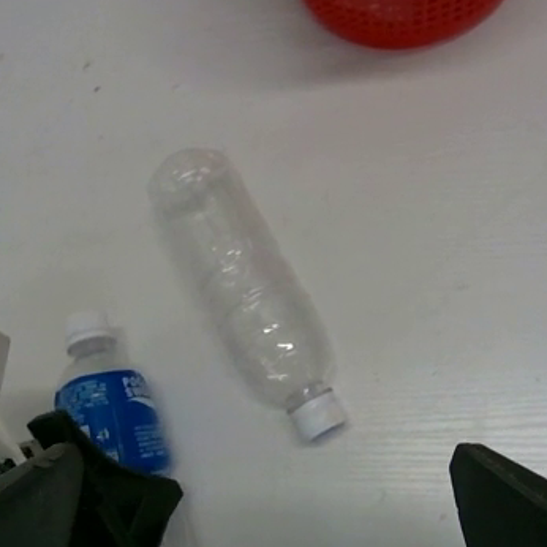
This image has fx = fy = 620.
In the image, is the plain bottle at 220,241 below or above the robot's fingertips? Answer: The plain bottle at 220,241 appears above the robot's fingertips in the image.
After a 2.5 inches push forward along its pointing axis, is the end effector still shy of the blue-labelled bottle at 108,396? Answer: Yes.
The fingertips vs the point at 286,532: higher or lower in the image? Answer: In the image, the fingertips appear higher than the point at 286,532.
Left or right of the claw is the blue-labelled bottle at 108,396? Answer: Left for the blue-labelled bottle at 108,396.
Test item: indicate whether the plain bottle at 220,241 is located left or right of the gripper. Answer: The plain bottle at 220,241? left.
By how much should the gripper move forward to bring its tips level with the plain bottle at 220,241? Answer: 11.3 inches ahead.
